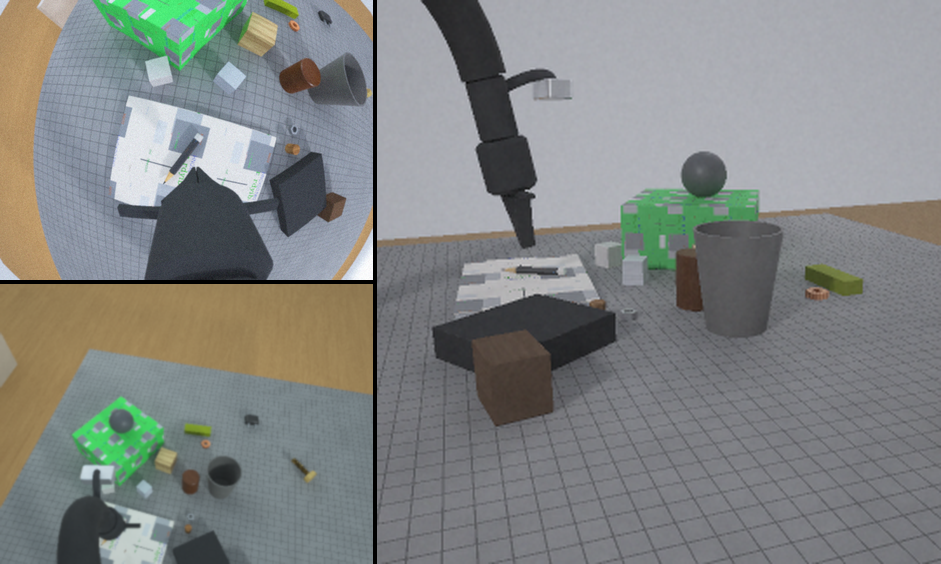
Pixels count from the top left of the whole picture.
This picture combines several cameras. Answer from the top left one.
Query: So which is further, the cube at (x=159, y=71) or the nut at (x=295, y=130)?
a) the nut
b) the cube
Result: a
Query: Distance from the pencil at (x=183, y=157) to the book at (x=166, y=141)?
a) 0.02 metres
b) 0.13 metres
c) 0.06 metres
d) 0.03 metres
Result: d
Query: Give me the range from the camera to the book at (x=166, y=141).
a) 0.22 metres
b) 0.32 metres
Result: a
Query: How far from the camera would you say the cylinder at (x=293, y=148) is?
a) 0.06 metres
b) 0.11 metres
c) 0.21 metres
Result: c
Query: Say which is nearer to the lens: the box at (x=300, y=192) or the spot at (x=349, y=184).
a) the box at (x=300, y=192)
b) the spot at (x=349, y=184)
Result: a
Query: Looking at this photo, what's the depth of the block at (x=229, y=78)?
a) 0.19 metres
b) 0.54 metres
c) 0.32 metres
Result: a
